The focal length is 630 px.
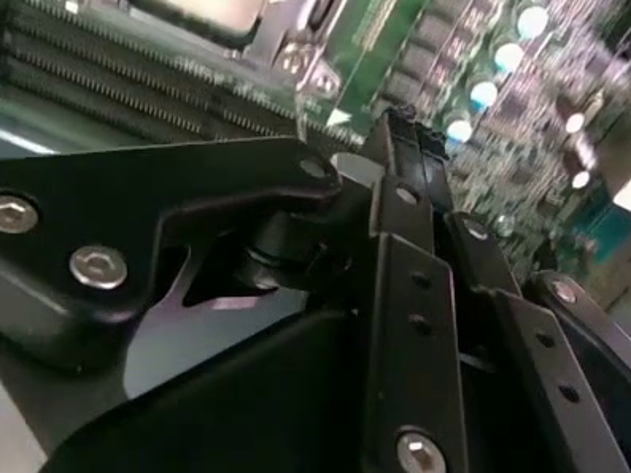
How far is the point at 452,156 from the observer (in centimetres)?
21.3

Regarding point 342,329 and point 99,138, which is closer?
point 342,329

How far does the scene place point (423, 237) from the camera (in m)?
0.107

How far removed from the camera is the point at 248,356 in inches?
3.00

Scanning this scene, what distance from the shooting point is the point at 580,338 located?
0.106 metres

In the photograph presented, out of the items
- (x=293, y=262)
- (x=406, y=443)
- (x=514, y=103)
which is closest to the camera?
(x=406, y=443)

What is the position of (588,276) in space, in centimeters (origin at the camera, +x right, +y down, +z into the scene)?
(9.9, 1.5, 22.3)

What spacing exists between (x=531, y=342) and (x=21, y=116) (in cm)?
19.5

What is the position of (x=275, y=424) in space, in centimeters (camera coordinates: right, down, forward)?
(-0.4, 2.0, 7.0)

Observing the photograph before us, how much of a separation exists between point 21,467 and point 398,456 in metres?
0.039

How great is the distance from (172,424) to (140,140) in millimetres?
173

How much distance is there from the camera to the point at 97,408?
2.81 inches

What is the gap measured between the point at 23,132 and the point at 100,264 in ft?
0.570

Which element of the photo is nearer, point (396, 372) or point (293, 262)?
point (396, 372)

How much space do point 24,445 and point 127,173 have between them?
0.121 feet

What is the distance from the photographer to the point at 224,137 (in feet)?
0.713

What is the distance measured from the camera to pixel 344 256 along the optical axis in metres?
0.109

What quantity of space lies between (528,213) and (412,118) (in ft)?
0.287

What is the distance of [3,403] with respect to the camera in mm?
69

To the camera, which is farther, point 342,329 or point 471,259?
point 471,259

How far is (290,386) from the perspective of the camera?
7.5 cm

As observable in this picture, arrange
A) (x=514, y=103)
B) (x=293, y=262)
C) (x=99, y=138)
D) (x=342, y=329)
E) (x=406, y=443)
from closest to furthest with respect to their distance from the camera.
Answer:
(x=406, y=443) → (x=342, y=329) → (x=293, y=262) → (x=514, y=103) → (x=99, y=138)

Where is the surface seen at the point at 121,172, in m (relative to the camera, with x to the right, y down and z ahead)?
(-0.027, -0.009, 0.088)
